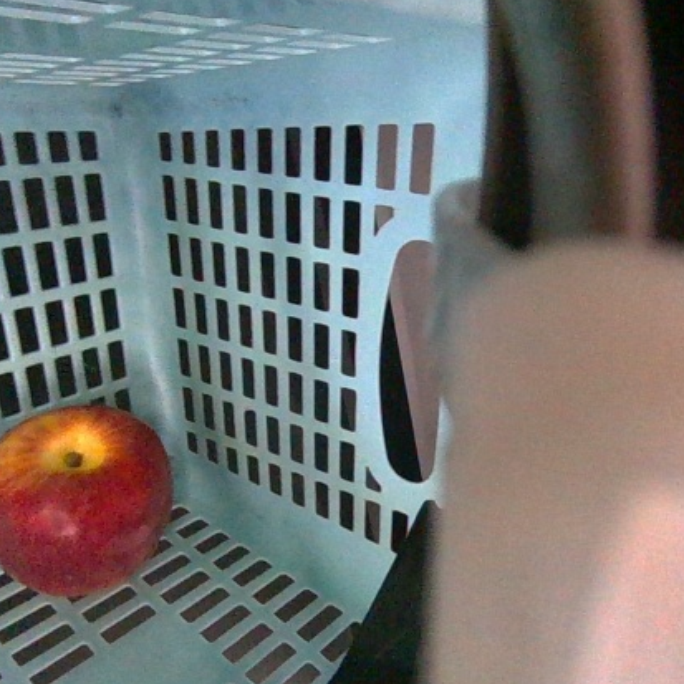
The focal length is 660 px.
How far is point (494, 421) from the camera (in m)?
0.095
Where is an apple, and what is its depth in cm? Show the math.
Pixel: (77, 500)
Edges: (47, 413), (106, 589)
Apparent size = sqrt((106 - 47)^2 + (589 - 413)^2) = 186 px
True size: about 8.0 cm
Depth = focal length * true size / apparent size = 660 * 8.0 / 186 = 28.4 cm
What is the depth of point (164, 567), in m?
0.312
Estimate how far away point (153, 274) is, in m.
0.317
